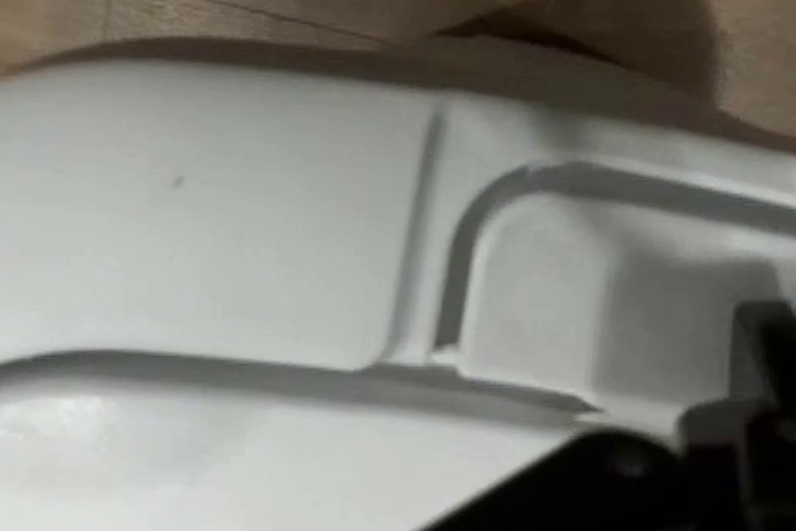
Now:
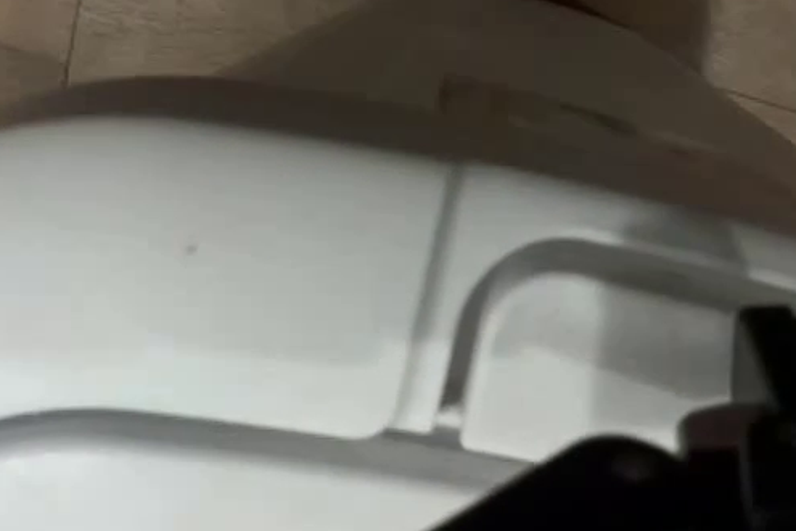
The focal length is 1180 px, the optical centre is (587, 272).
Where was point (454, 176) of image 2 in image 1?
[438, 105]
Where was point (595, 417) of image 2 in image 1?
[594, 349]
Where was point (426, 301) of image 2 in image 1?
[415, 230]
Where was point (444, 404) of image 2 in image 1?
[439, 338]
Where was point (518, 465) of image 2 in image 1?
[517, 395]
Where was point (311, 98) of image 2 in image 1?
[296, 46]
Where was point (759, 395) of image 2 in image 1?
on the gripper
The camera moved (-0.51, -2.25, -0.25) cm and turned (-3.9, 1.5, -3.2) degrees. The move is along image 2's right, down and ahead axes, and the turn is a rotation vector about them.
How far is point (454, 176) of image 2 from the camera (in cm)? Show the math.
In image 1: (438, 105)
Lens distortion: small
Corrected for the turn = (438, 105) rotated by (3.9, -1.5, 3.2) degrees = (416, 12)
Disparity in y = 12 - 176 = -164 px
Pixels from centre = 12 - 272 = -260 px
Depth = (focal length * move down - pixels from centre * move ahead) / disparity = (1180 * (-2.25) - (-260) * (-0.25)) / (-164) = (-2655 - 65) / (-164) = -2720 / (-164) = 16.6 cm
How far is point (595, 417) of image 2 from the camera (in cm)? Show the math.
In image 1: (594, 349)
Lens distortion: small
Corrected for the turn = (594, 349) rotated by (3.9, -1.5, 3.2) degrees = (561, 268)
Disparity in y = 268 - 417 = -149 px
Pixels from centre = 268 - 272 = -4 px
Depth = (focal length * move down - pixels from centre * move ahead) / disparity = (1180 * (-2.25) - (-4) * (-0.25)) / (-149) = (-2655 - 1) / (-149) = -2656 / (-149) = 17.8 cm
